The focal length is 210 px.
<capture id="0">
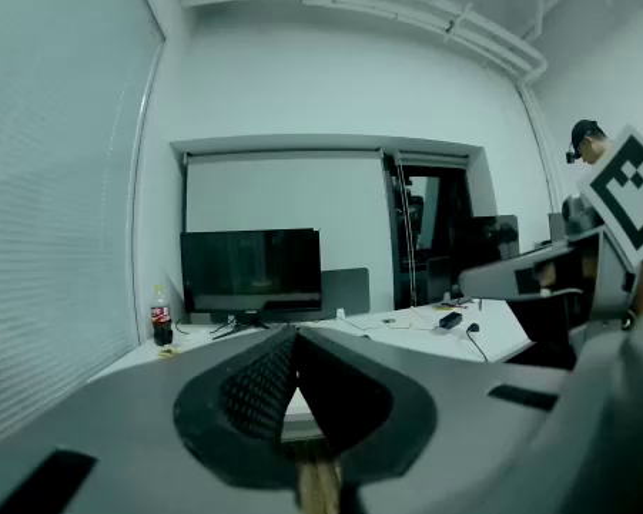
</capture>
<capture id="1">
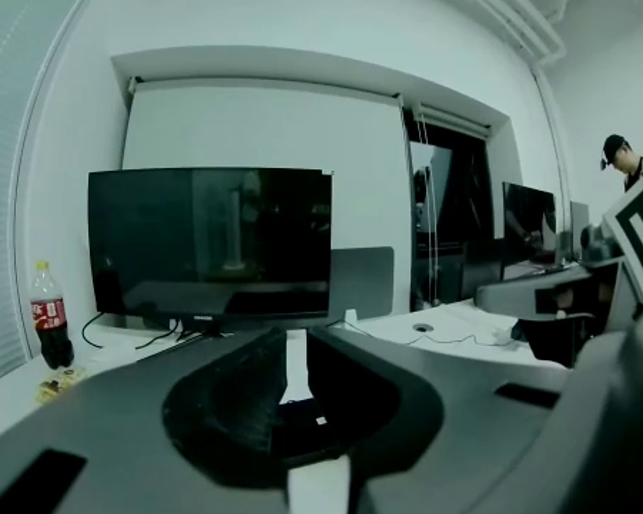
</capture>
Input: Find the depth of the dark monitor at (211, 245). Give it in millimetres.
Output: 451
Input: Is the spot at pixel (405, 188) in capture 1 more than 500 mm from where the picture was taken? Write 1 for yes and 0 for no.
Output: 1
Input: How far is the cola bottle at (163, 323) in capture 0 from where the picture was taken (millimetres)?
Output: 736
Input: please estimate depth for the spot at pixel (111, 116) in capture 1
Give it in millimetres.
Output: 518
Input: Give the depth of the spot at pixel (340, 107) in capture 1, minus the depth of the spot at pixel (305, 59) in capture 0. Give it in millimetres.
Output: -273
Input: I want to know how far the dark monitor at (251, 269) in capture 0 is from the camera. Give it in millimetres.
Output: 906
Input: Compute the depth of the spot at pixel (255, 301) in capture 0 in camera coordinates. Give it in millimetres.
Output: 925
